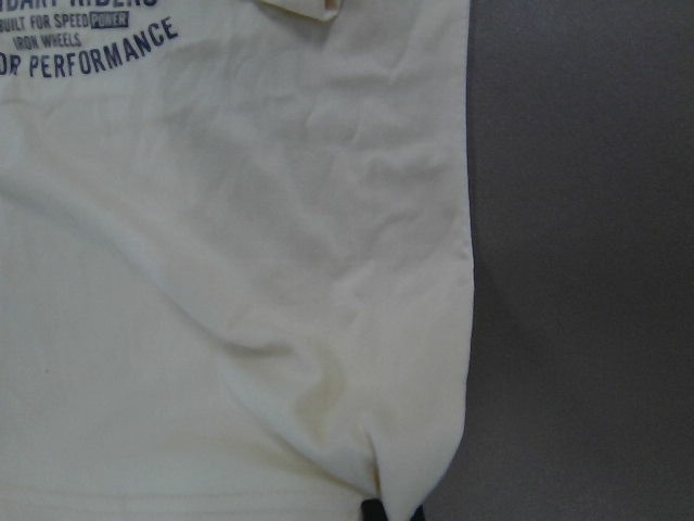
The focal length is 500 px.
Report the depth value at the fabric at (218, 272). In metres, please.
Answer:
0.226 metres
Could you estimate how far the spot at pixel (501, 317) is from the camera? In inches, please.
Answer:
8.3 inches
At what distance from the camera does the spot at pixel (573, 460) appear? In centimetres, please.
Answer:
21.1 centimetres
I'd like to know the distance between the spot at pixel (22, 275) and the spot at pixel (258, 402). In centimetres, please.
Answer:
13.3 centimetres
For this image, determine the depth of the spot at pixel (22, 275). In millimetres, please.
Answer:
243 millimetres
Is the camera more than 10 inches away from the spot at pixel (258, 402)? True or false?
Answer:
false
